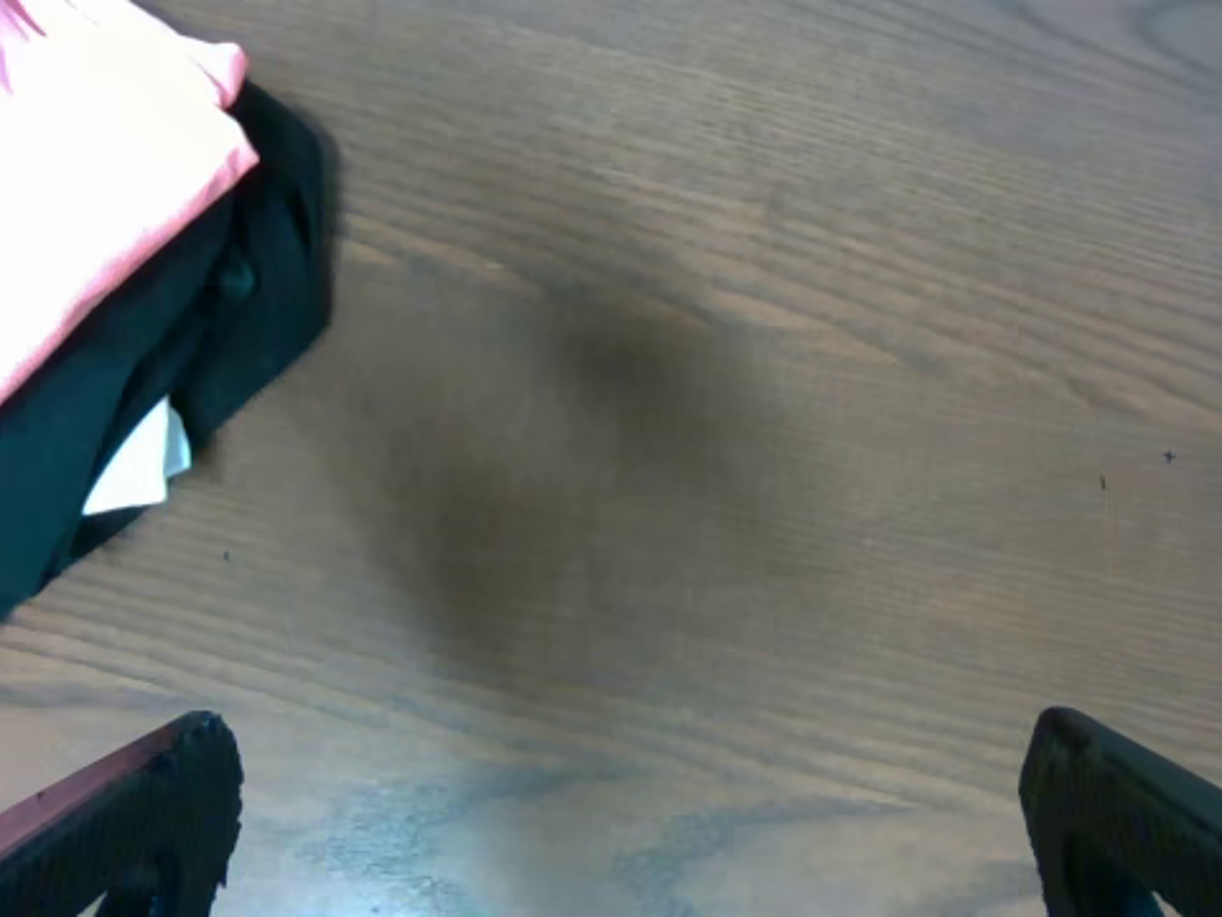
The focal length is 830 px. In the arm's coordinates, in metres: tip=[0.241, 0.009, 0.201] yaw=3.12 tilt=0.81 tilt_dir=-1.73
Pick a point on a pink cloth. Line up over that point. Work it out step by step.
Pink cloth: at (19, 143)
Spot straight below the gripper: (522, 756)
Gap right in the picture ≈ -0.145 m
Gap up in the picture ≈ 0.148 m
Picture right, in the arm's axes = (cos(yaw), sin(yaw)) = (cos(3.12), sin(3.12)) = (-1.000, 0.022)
Picture up, in the arm's axes = (-sin(yaw), cos(yaw)) = (-0.022, -1.000)
Move = gap right * picture right + gap up * picture up = -0.145 * (-1.000, 0.022) + 0.148 * (-0.022, -1.000) = (0.142, -0.151) m
Goal = tip + move = (0.241, 0.009) + (0.142, -0.151) = (0.383, -0.142) m
Length of the move = sqrt(0.142^2 + (-0.151)^2) = 0.207 m
Already lined up (within 0.02 m)? 0.207 >= 0.02, so no
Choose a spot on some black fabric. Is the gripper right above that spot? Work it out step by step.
Black fabric: at (212, 317)
Spot straight below the gripper: (522, 756)
Gap right in the picture ≈ -0.117 m
Gap up in the picture ≈ 0.141 m
Picture right, in the arm's axes = (cos(yaw), sin(yaw)) = (cos(3.12), sin(3.12)) = (-1.000, 0.022)
Picture up, in the arm's axes = (-sin(yaw), cos(yaw)) = (-0.022, -1.000)
Move = gap right * picture right + gap up * picture up = -0.117 * (-1.000, 0.022) + 0.141 * (-0.022, -1.000) = (0.114, -0.144) m
Goal = tip + move = (0.241, 0.009) + (0.114, -0.144) = (0.355, -0.135) m
Length of the move = sqrt(0.114^2 + (-0.144)^2) = 0.184 m
Lined up (within 0.02 m)? 0.184 >= 0.02, so no
